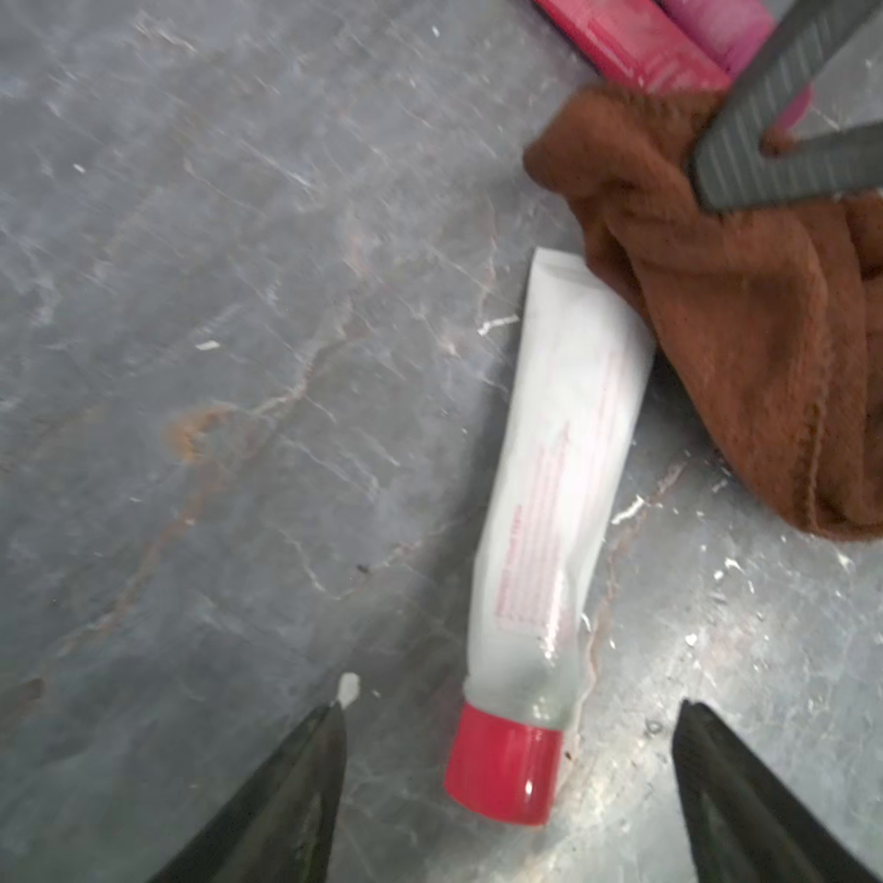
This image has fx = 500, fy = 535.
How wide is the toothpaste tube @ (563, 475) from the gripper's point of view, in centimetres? Looks like 3.3 cm.
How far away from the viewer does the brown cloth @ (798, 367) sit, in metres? 0.130 m or so.
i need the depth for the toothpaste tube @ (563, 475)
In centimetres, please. It's 13.5 cm away.
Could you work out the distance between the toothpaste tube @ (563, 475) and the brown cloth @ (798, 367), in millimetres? The distance is about 67 mm.
